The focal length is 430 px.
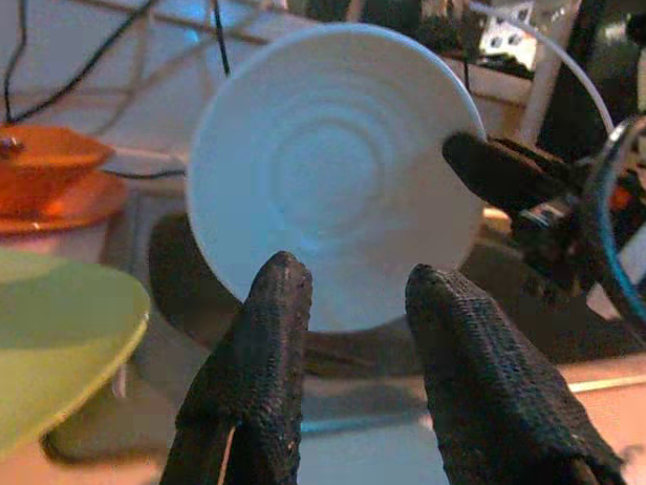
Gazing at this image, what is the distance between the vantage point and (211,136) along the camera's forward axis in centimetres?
22.1

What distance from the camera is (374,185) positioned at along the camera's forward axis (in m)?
0.265

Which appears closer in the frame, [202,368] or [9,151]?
[202,368]

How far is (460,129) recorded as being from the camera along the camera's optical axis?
23.9 centimetres

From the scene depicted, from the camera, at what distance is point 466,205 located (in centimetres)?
25.1

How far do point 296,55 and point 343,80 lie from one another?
0.032 metres

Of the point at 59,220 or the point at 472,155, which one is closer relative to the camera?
the point at 472,155

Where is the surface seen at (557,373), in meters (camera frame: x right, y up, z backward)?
(0.035, -0.020, -0.062)

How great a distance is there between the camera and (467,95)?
23.0cm

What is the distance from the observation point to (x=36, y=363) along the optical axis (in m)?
0.186

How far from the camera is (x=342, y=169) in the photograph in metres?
0.261

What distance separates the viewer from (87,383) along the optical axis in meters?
0.168

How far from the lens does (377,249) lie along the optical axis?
10.57 inches

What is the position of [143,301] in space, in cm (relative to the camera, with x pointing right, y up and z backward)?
(-9.6, -3.2, -22.4)

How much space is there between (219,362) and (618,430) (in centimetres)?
30.1

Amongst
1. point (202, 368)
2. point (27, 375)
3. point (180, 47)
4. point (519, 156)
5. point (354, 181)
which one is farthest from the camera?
point (180, 47)

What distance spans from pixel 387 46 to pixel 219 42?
34.0cm

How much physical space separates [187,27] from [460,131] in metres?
0.408

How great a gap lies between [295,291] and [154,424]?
13.6 centimetres

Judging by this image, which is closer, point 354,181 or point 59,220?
point 354,181

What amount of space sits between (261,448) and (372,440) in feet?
0.552

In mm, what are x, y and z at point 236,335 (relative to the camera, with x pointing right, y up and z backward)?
(-14, -16, -70)

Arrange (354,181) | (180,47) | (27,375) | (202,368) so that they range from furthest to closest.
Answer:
(180,47), (354,181), (27,375), (202,368)
